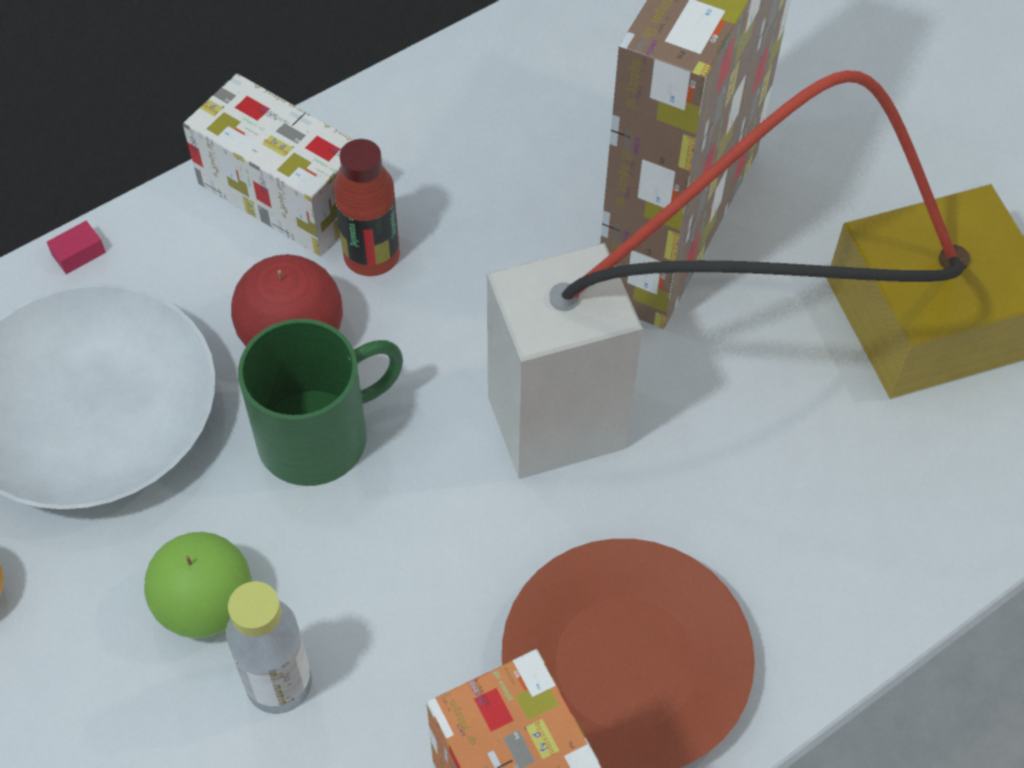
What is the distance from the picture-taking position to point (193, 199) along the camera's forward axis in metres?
1.25

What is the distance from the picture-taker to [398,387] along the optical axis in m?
1.16

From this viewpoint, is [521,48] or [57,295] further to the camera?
[521,48]

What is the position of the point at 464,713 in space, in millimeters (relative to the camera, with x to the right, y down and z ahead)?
(-25, 173, 822)

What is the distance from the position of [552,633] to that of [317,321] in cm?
26.5

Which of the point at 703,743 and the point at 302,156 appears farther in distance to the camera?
the point at 302,156

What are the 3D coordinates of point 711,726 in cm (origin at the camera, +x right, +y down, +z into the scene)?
(12.8, 22.0, 100.5)

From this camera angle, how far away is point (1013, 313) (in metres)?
1.11

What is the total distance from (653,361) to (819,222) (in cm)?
19.0

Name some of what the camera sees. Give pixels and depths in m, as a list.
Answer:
- mug [306, 384]: 1.142 m
- box [682, 128]: 0.996 m

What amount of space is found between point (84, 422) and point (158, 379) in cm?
6.1

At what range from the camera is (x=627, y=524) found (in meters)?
1.10

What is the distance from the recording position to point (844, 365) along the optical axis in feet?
3.84

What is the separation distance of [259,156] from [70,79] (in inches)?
20.17

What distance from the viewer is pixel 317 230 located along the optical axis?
1.19 m

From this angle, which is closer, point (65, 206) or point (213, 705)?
point (213, 705)

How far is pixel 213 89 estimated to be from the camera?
5.692ft

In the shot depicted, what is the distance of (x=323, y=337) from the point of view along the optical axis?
3.558 feet
